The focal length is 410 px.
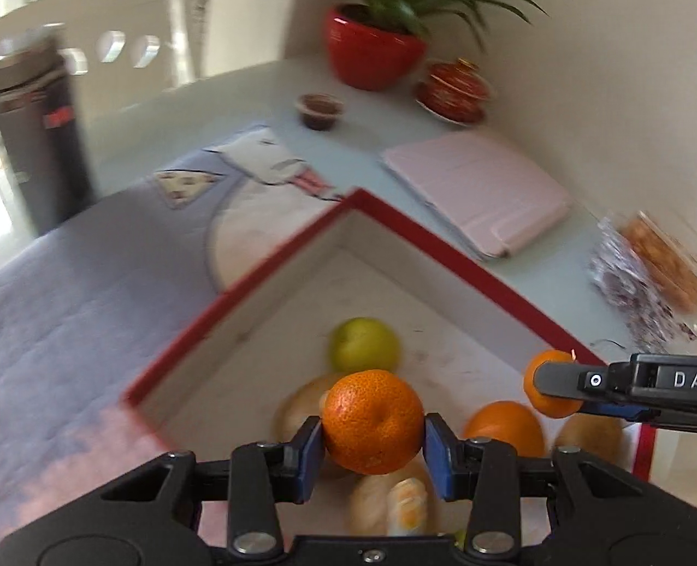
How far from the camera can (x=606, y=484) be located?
7.0 centimetres

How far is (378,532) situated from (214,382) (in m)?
0.140

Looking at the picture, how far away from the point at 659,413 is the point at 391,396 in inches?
4.77

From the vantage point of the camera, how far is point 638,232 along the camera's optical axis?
0.372 m

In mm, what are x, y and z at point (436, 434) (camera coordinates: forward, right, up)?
(117, 27, -46)

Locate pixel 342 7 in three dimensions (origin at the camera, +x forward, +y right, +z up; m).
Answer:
(0.507, -0.015, 0.413)

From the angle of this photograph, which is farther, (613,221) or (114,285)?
(613,221)

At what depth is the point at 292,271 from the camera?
0.280 meters

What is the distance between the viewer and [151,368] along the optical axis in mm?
183

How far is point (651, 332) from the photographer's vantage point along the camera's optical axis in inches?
14.12

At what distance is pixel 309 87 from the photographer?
544 mm

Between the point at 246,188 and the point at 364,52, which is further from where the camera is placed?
the point at 364,52

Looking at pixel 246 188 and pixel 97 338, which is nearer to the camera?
pixel 97 338

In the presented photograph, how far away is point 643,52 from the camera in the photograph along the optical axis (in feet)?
1.194

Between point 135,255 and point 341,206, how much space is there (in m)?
0.164

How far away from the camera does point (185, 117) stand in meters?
0.444

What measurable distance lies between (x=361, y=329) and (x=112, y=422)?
0.173 m

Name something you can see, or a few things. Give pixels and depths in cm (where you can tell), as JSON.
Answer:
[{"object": "red plant pot", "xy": [375, 49], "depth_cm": 50.0}, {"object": "mandarin", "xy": [372, 419], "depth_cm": 12.5}, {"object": "small dark dish", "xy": [320, 109], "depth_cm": 47.1}, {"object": "dark flask", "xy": [39, 130]}, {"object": "pink tablet case", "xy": [476, 195], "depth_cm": 45.1}, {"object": "red lidded cup", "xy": [453, 89], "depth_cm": 50.2}]
